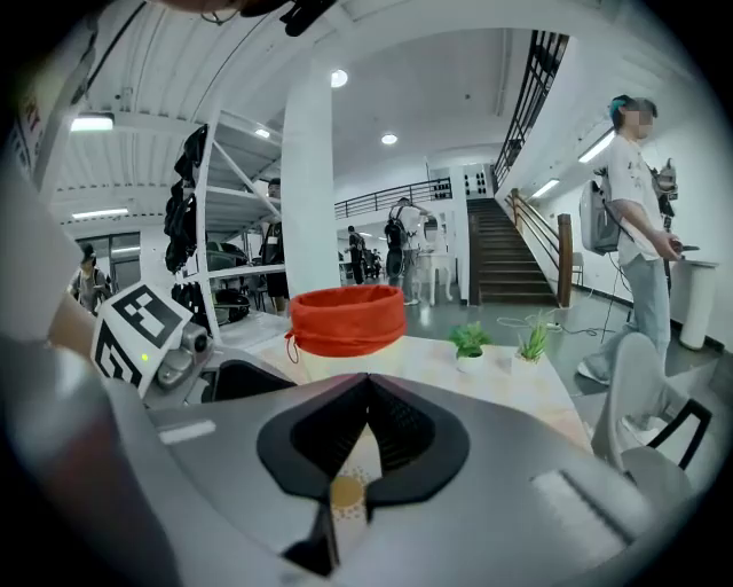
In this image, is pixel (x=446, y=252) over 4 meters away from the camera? no
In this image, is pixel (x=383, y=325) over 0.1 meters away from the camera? yes
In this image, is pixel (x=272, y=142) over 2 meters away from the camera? no
